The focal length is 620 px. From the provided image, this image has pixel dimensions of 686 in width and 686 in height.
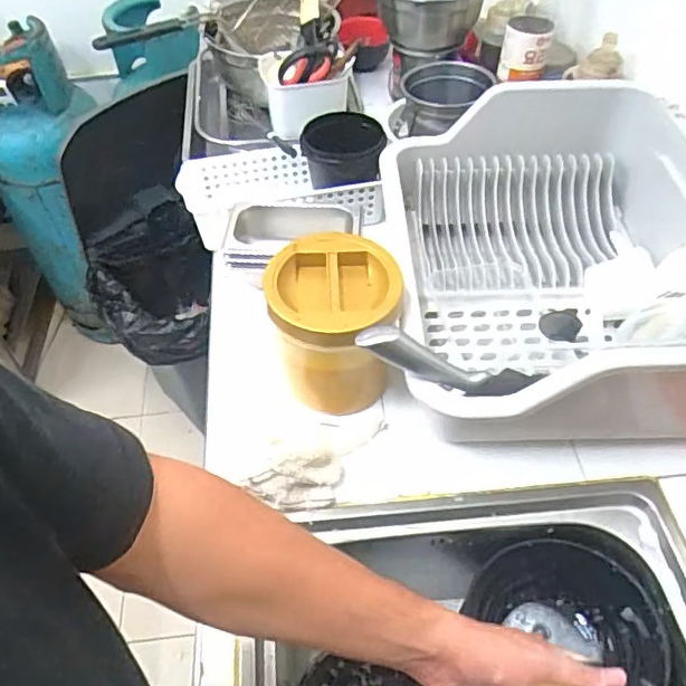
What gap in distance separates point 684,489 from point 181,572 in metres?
0.522

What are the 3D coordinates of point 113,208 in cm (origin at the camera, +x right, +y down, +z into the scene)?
(-51.8, -30.3, 138.3)

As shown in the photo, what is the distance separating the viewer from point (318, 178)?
34.19 inches

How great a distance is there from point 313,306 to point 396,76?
0.644 meters

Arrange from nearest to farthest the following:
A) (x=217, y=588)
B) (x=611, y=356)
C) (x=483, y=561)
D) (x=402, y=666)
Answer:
(x=217, y=588) < (x=402, y=666) < (x=611, y=356) < (x=483, y=561)

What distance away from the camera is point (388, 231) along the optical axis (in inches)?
36.24

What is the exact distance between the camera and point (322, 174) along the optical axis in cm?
86.3

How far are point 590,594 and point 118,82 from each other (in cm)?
154.8

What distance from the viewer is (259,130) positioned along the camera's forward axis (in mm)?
1037

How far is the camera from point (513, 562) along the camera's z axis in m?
0.653

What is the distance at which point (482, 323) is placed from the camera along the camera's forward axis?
754 millimetres

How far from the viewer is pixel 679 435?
25.30 inches

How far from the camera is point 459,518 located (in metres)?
0.638

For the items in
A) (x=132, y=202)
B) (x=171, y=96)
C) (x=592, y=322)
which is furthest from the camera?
(x=132, y=202)

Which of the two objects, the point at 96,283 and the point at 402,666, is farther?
the point at 96,283

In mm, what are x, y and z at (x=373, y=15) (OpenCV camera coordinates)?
(56, -607, 1155)

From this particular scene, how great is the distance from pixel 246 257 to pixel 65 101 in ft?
2.838

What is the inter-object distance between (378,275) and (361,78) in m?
0.692

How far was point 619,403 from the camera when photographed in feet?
1.962

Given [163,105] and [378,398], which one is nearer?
[378,398]

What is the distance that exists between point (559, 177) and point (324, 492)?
523mm

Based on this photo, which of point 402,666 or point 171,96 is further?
point 171,96

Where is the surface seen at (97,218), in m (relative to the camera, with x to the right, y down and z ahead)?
(-0.545, -0.277, 1.363)
